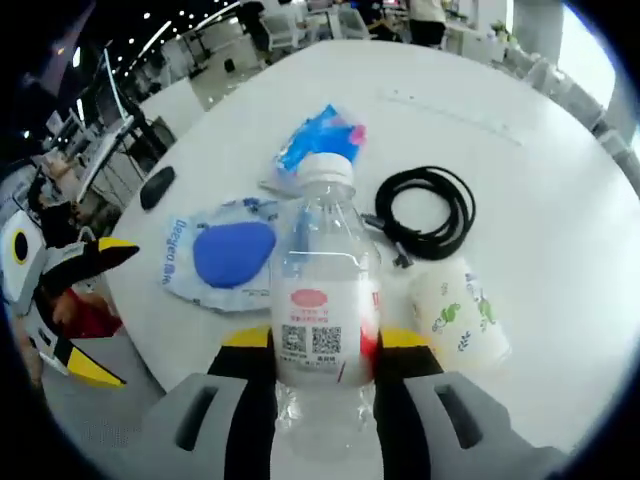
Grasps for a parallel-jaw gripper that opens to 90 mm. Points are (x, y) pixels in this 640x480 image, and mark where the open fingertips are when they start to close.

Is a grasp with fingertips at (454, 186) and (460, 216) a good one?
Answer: No

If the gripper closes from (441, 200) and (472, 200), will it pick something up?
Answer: Yes

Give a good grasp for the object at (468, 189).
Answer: [[433, 215], [476, 235]]

